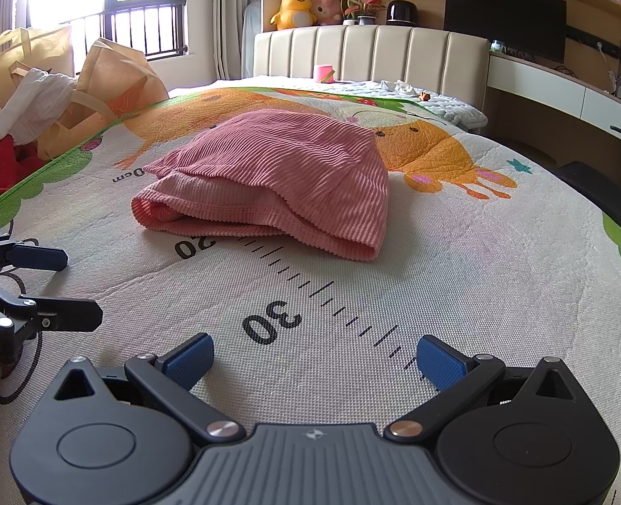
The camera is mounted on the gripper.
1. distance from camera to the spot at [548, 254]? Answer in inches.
8.5 in
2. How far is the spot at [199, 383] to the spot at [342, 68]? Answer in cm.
167.7 cm
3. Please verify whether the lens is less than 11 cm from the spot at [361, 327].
no
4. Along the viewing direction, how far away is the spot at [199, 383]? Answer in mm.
134 mm
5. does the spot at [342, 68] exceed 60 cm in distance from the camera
yes
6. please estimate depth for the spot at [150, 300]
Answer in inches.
7.0 in
